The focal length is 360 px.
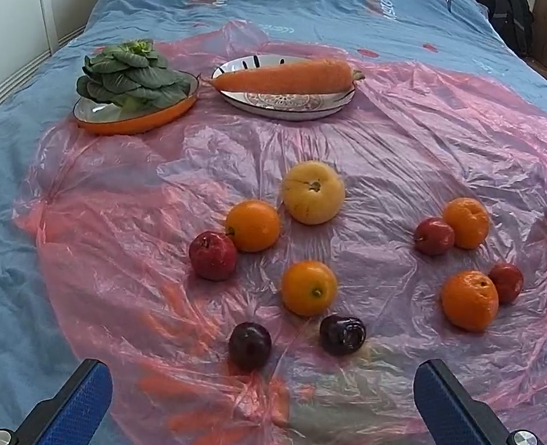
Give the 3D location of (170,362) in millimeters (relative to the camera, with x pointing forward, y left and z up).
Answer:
(195, 62, -83)

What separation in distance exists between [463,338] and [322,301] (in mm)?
109

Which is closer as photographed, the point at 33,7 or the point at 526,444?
the point at 526,444

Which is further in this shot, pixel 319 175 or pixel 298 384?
pixel 319 175

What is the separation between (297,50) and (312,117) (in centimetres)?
20.3

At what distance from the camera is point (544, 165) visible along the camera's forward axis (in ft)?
1.160

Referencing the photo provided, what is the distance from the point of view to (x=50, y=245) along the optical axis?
0.248 meters

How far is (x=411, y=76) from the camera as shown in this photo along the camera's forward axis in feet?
1.741

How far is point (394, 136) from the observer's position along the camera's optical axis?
15.13 inches

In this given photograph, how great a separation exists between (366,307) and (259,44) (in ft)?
1.632

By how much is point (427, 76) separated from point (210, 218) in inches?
18.11

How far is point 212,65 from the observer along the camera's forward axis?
0.507m

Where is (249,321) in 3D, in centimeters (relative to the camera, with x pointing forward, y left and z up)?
(22.6, 1.5, -6.4)

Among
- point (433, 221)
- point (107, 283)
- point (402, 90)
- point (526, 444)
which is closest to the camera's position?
point (526, 444)

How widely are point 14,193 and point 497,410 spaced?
47.2cm

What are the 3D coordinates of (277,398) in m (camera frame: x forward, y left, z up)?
(0.188, -0.003, -0.101)

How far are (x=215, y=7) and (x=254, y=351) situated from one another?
0.988 m

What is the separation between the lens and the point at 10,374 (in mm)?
185

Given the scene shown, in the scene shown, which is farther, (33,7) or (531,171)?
(33,7)

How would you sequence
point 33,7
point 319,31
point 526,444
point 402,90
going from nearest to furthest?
point 526,444
point 402,90
point 319,31
point 33,7

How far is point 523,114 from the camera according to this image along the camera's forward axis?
1.698ft

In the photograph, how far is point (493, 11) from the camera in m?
1.276

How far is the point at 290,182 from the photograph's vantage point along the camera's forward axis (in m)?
0.286
